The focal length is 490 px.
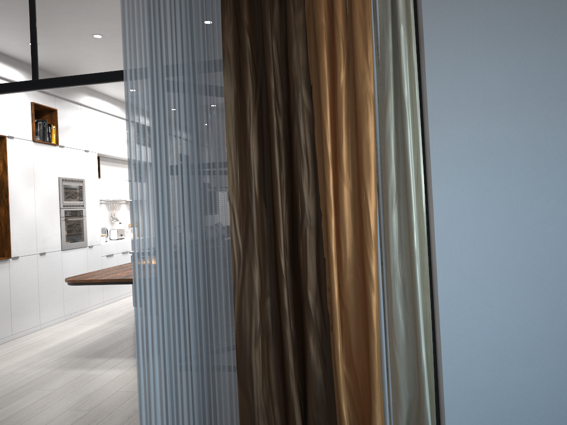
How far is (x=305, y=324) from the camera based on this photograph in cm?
207

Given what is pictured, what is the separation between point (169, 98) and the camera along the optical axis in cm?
230

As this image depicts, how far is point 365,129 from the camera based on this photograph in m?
2.03

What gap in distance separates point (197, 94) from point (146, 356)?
1.24 meters

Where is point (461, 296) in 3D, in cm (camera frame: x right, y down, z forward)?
(75, 41, 207)

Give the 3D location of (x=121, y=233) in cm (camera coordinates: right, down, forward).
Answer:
(-296, 61, 897)

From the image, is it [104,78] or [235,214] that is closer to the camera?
[235,214]

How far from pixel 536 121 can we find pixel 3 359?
5182 millimetres

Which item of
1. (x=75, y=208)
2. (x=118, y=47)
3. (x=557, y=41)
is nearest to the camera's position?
(x=557, y=41)

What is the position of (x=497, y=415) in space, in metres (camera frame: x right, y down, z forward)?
(0.89, 0.90, 2.04)

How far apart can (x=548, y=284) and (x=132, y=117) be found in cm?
197

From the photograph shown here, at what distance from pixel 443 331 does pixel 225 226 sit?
1.05 meters

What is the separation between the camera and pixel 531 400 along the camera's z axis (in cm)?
202

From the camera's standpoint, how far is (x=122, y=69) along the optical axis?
8.56 feet

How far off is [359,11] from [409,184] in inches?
29.9

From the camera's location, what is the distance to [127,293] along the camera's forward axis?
8355mm

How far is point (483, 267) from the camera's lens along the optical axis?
2058 millimetres

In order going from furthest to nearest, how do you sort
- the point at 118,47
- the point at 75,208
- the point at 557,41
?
the point at 75,208
the point at 118,47
the point at 557,41

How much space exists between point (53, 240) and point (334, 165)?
556 centimetres

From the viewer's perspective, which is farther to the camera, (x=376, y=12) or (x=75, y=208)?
(x=75, y=208)

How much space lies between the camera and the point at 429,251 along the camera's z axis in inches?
90.6

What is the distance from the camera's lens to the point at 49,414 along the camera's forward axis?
347cm
